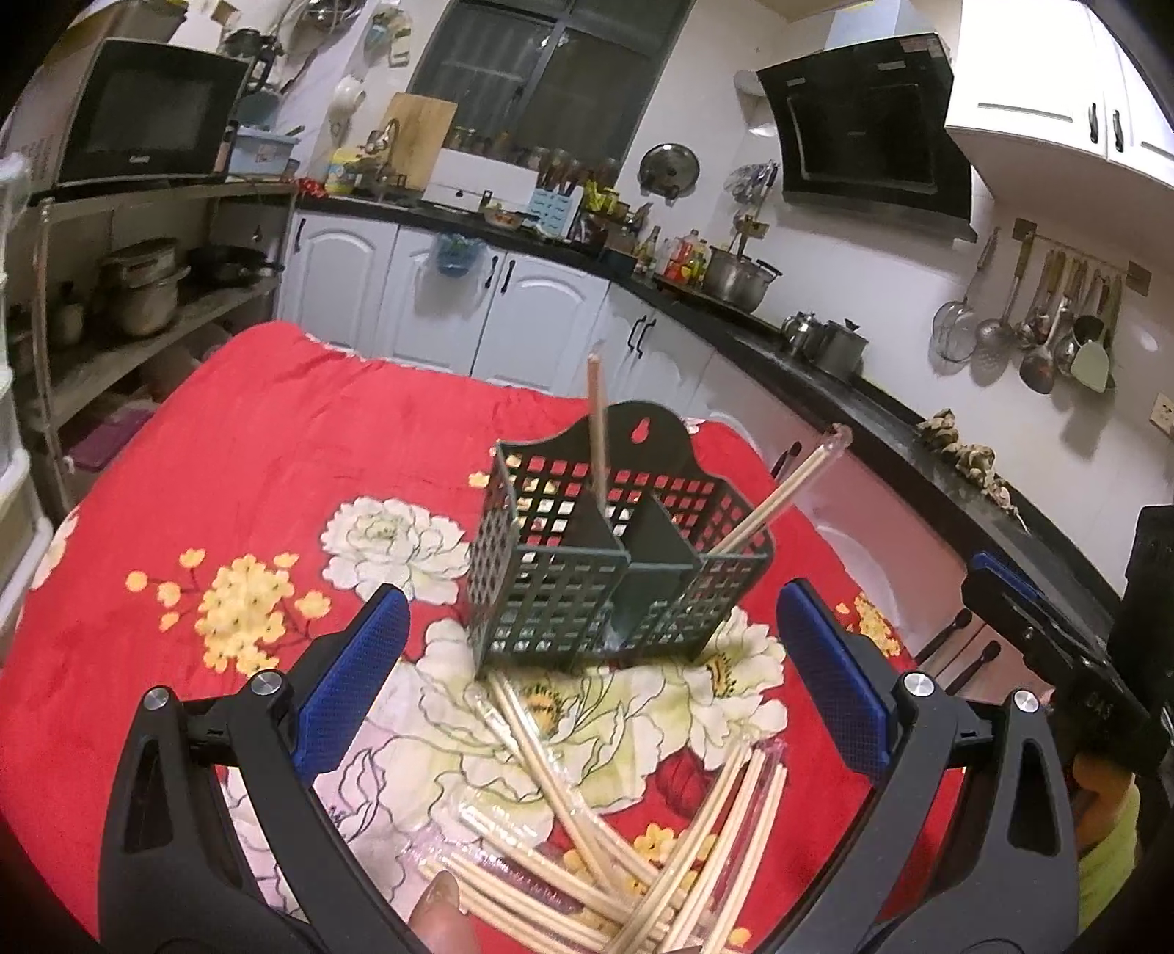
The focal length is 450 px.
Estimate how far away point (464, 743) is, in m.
0.204
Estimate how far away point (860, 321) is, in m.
1.169
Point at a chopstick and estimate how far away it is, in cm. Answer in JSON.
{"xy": [596, 398], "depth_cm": 25.2}
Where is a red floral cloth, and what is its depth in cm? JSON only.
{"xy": [283, 428], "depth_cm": 36.0}
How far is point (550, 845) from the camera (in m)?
0.167
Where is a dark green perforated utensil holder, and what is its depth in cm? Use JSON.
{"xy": [569, 584], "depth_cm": 23.2}
